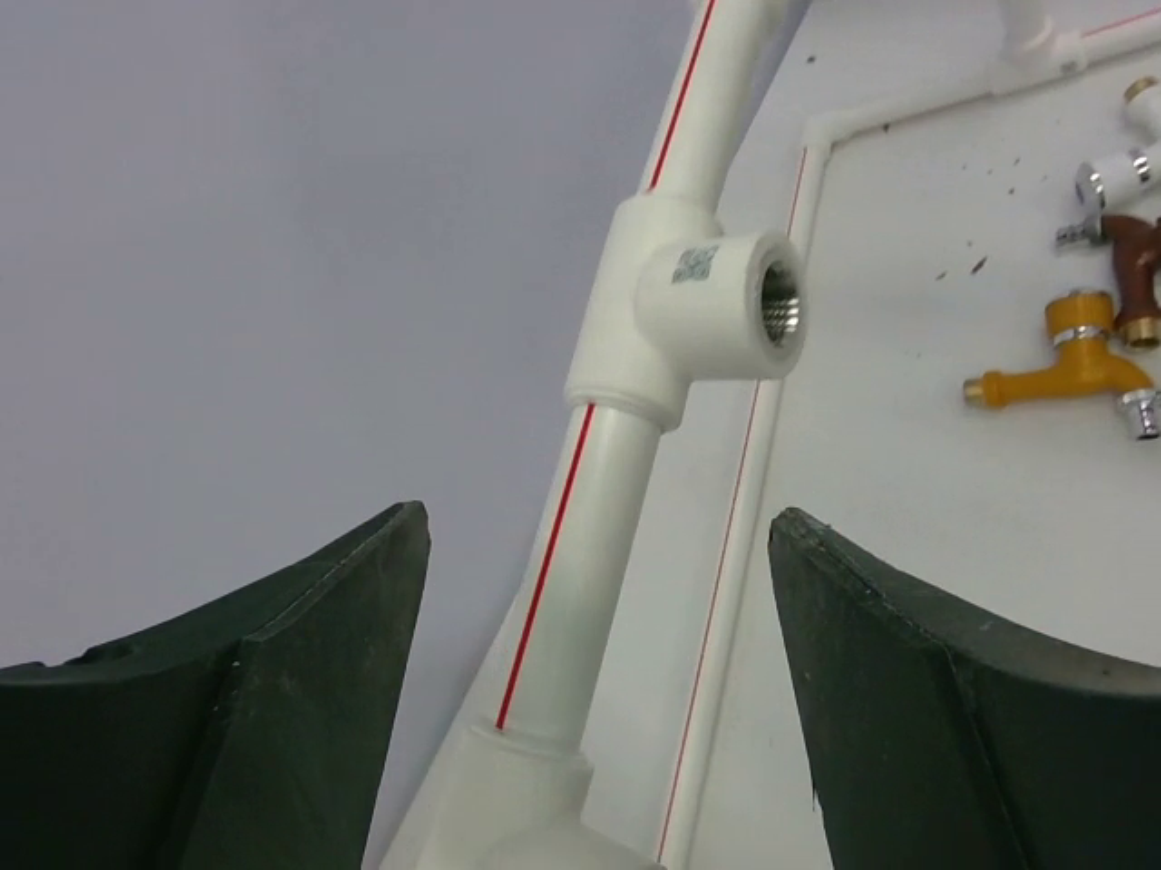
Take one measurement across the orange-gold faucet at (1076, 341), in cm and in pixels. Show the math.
Physical span ≈ 7.2 cm
Edges: (1064, 398), (1087, 291)
Span in the image = √((1087 − 1064)² + (398 − 291)²) = 109 px
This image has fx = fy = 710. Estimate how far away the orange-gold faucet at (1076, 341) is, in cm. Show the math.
Depth = focal length × physical span ÷ span in the image = 710 × 7.2 ÷ 109 = 46.9 cm
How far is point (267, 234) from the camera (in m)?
0.527
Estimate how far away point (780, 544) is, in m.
0.139
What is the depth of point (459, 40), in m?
0.586
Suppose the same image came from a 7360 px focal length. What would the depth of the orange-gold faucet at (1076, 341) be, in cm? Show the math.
Depth = focal length × physical span ÷ span in the image = 7360 × 7.2 ÷ 109 = 486.2 cm
